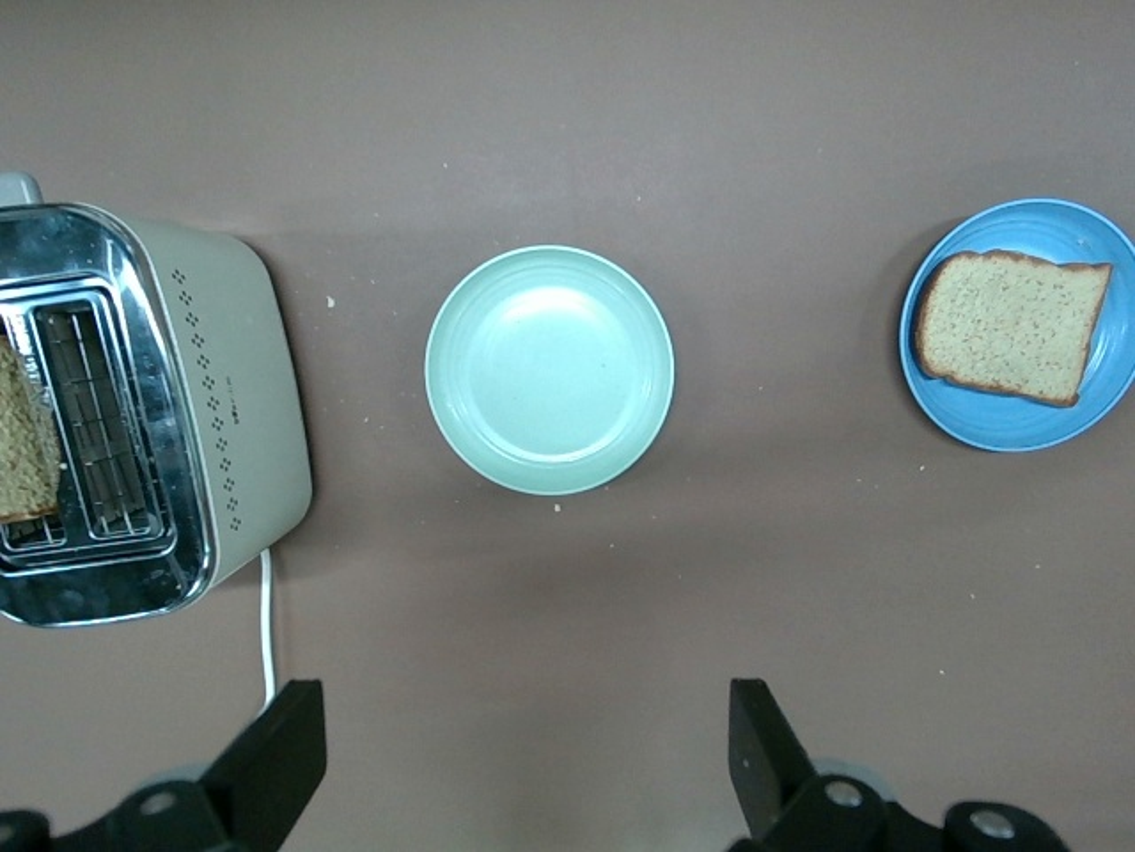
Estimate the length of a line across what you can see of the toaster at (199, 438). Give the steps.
Real size ≈ 17.9 cm
Endpoints: (55, 438), (307, 438)
Size in the image = 307 − 55 = 252 px
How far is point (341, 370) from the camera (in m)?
0.570
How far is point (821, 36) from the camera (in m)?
0.522
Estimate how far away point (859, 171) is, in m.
0.539
